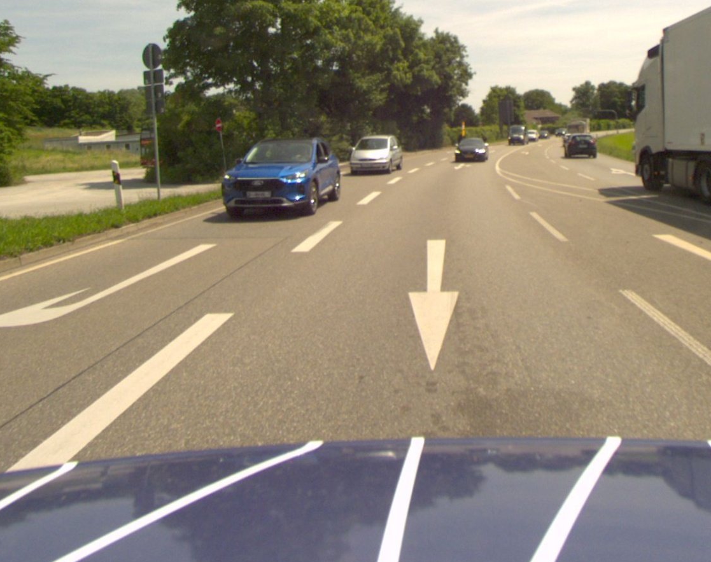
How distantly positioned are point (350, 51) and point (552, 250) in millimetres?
27200

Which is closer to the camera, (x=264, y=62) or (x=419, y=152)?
(x=264, y=62)

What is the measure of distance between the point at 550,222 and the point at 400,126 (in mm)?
42419

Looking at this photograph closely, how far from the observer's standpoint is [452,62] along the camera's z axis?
173 ft

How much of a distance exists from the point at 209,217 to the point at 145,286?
635 centimetres

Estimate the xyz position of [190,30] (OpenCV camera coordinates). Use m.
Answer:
(-7.77, -11.68, 26.40)

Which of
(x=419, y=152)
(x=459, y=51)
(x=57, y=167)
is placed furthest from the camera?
(x=57, y=167)

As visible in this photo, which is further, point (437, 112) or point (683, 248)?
point (437, 112)

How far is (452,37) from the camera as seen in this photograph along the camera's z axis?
57.5m

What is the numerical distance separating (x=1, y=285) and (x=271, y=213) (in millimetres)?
4799

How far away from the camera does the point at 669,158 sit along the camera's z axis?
1298 centimetres

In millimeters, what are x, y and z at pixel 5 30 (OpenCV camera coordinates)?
(-19744, -14148, 32894)

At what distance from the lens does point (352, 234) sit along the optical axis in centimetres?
1039

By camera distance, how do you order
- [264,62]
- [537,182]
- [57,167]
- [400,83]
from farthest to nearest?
1. [57,167]
2. [400,83]
3. [264,62]
4. [537,182]

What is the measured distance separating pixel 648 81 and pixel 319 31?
2051 cm

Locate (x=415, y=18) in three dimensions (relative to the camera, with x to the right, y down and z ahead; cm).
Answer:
(456, -1987, 4131)

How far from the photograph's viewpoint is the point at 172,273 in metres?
8.20

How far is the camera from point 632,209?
11.6 m

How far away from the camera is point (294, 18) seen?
25723mm

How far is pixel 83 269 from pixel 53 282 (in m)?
0.72

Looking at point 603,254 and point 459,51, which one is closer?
point 603,254

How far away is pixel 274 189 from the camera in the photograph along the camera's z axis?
38.1 feet

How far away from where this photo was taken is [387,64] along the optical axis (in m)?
39.1
